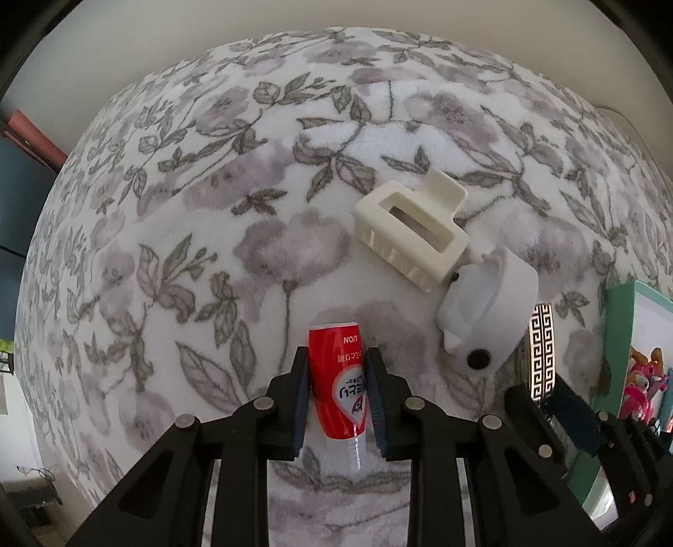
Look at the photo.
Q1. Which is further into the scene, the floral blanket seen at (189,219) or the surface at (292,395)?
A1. floral blanket seen at (189,219)

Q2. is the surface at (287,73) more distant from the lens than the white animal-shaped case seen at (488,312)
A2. Yes.

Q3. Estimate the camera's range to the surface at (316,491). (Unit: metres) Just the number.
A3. 0.113

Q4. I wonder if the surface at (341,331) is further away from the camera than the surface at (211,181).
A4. No.

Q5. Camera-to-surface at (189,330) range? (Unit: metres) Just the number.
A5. 0.142

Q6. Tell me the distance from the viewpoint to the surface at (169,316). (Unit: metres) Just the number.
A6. 0.145

